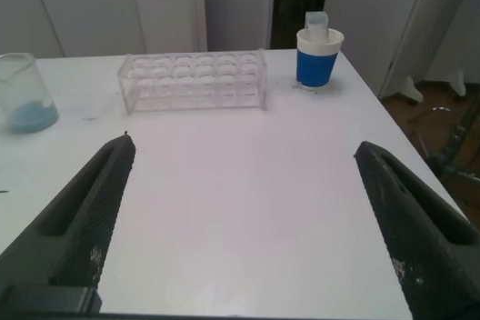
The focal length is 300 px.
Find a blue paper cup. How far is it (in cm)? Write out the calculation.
Position in the image: (316, 54)
Edge pixels: (297, 58), (335, 58)
Size in the image = 335 - 297 = 38 px
Real size ≈ 6.3 cm
Depth = focal length · real size / size in the image = 300 · 6.3 / 38 = 49.7 cm
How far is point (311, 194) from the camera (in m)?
0.363
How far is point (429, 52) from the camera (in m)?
1.655
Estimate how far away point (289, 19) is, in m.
2.655
